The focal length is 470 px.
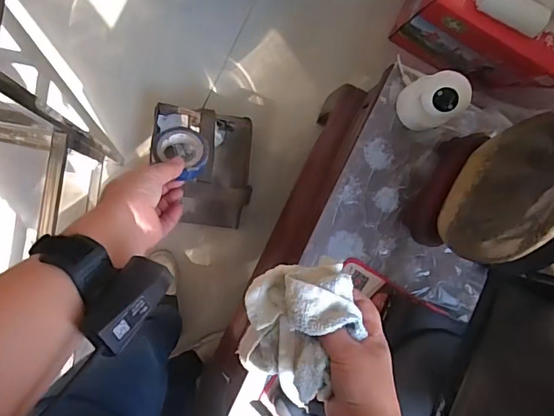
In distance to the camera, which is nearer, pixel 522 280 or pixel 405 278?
pixel 522 280

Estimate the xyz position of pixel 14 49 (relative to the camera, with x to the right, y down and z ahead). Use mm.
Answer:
(-603, -365, 1084)

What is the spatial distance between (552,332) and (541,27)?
0.754m

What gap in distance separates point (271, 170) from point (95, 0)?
2.385ft

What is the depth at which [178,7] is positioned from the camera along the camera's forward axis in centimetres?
115.7

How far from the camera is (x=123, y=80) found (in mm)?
1165

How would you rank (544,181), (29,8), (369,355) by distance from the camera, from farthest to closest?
(29,8), (544,181), (369,355)

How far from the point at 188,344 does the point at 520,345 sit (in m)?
0.780

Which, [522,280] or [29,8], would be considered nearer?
[522,280]

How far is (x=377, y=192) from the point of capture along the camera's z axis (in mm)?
821

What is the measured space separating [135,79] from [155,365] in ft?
2.445

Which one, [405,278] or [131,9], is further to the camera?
[131,9]

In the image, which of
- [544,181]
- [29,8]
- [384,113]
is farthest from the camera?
[29,8]

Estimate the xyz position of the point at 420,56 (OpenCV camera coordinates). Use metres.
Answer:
(0.384, -0.403, 1.258)

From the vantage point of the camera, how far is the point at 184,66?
1185mm

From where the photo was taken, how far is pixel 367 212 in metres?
0.815

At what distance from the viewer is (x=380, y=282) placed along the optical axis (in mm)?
827

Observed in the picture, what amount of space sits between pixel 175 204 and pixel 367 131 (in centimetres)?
43.6

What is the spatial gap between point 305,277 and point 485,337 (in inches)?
15.83

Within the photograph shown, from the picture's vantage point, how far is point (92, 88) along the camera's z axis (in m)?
1.145

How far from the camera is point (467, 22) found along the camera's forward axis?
108.3 cm

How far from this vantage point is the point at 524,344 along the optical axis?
0.638 metres

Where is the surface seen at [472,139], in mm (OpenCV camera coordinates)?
(328, -115, 788)
